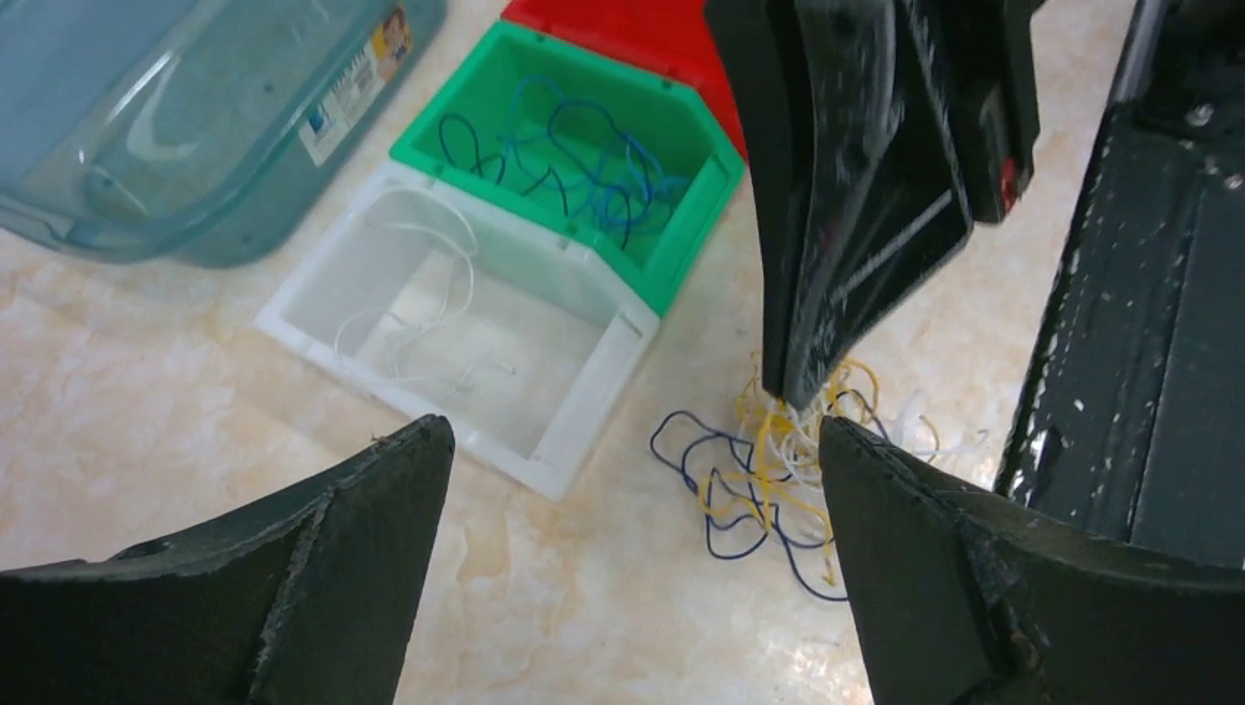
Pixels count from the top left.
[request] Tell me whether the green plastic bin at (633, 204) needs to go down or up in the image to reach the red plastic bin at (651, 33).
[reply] up
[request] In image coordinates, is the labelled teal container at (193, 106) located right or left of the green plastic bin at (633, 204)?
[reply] left
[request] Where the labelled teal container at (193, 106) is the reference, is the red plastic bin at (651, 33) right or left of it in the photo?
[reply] right
